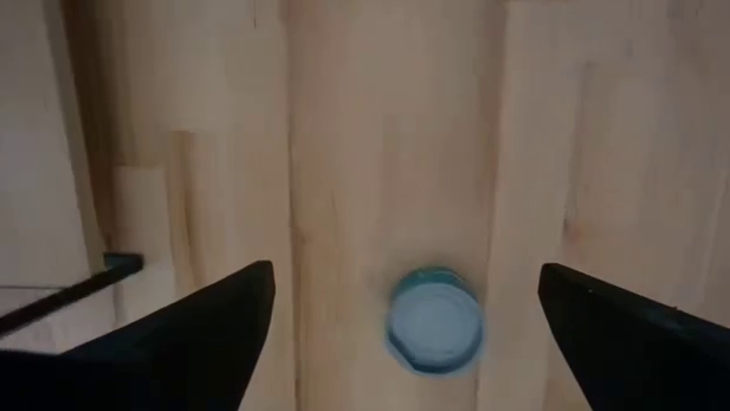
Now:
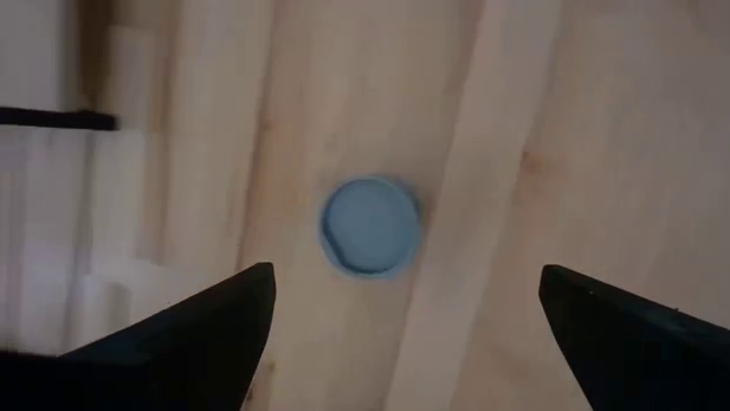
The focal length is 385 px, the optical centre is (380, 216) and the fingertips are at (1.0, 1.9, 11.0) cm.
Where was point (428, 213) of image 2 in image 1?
[483, 297]
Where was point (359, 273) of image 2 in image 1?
[432, 372]
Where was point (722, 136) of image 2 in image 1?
out of view
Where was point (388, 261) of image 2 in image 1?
[460, 355]
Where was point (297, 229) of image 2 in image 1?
[355, 335]
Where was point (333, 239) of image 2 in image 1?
[402, 348]
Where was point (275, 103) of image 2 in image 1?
[305, 214]
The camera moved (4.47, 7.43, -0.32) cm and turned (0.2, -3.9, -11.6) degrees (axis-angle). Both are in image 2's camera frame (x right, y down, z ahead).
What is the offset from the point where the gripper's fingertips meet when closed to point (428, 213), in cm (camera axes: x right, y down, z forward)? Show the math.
Same point in image 1: (483, 297)
Lens distortion: small
With the camera's turn undone = (483, 297) rotated by (-0.2, 3.9, 11.6) degrees = (492, 322)
Disparity in y = 322 - 213 = 109 px
Pixels from centre = 322 - 216 = 106 px
Depth = (focal length * move down - pixels from centre * move ahead) / disparity = (385 * 7.43 - 106 * (-0.32)) / 109 = (2860.55 - (-33.92)) / 109 = 2894.47 / 109 = 26.6 cm
Right of the camera = (x - centre x) * depth / focal length = (428 - 380) * 26.6 / 385 = 3.3 cm
Down from the camera = (y - centre y) * depth / focal length = (213 - 216) * 26.6 / 385 = -0.2 cm
From the fingertips = (right, down, depth) - fingertips = (3.3, -0.2, 26.6) - (1.0, 1.9, 11.0) = (2.3, -2.1, 15.6) cm
If I closed now, would that point be between the fingertips? no
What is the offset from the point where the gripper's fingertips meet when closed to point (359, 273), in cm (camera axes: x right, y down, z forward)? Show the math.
Same point in image 1: (432, 372)
Lens distortion: small
With the camera's turn undone = (432, 372) rotated by (-0.2, 3.9, 11.6) degrees = (426, 385)
Disparity in y = 385 - 273 = 112 px
Pixels from centre = 385 - 216 = 169 px
Depth = (focal length * move down - pixels from centre * move ahead) / disparity = (385 * 7.43 - 169 * (-0.32)) / 112 = (2860.55 - (-54.08)) / 112 = 2914.63 / 112 = 26.0 cm
Right of the camera = (x - centre x) * depth / focal length = (359 - 380) * 26.0 / 385 = -1.4 cm
Down from the camera = (y - centre y) * depth / focal length = (273 - 216) * 26.0 / 385 = 3.8 cm
From the fingertips = (right, down, depth) - fingertips = (-1.4, 3.8, 26.0) - (1.0, 1.9, 11.0) = (-2.4, 1.9, 15.0) cm
If I closed now, would that point be between the fingertips? no
